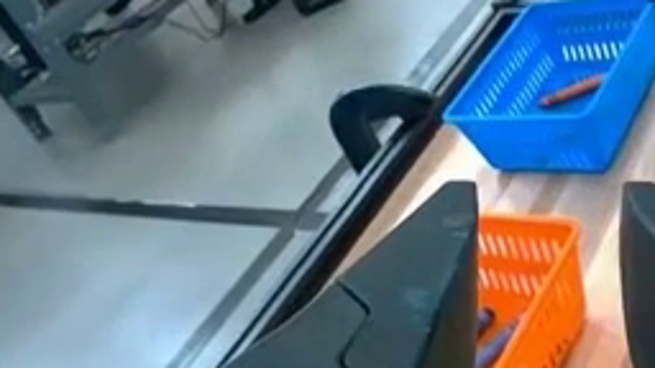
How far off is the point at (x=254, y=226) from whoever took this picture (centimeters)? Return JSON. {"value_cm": 254.3}
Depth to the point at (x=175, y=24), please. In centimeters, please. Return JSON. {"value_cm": 458.6}
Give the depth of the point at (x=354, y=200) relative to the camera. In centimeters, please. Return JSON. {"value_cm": 61.2}
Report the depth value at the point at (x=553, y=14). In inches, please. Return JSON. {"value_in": 24.4}
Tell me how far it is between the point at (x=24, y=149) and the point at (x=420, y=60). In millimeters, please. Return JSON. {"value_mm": 2027}
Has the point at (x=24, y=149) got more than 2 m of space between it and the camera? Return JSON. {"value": true}
